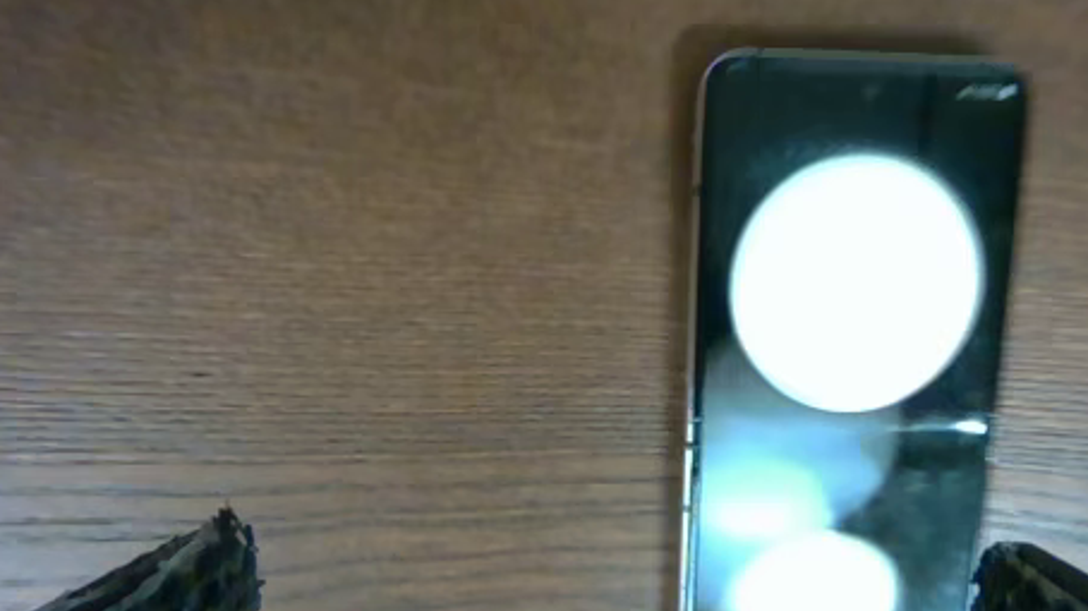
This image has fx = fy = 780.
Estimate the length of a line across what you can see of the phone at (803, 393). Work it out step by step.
Actual size ≈ 7.0 cm
Opposite edges: (691, 389), (993, 402)
Size in the image = sqrt((993 - 691)^2 + (402 - 389)^2) = 302 px
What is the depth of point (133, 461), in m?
0.17
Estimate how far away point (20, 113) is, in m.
0.15
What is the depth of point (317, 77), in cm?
15.7
